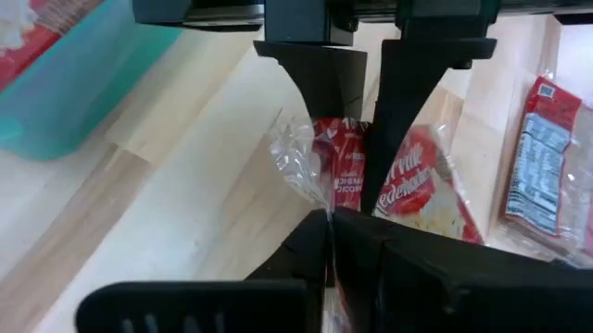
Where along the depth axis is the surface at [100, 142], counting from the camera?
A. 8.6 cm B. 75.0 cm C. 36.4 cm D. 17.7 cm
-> D.
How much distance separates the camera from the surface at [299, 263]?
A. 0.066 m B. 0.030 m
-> A.
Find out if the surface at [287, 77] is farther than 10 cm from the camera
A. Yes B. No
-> A.
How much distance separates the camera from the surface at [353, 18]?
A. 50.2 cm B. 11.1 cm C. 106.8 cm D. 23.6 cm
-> B.
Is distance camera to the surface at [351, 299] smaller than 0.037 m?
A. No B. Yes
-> A.
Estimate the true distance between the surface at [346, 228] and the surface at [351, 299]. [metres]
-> 0.018 m
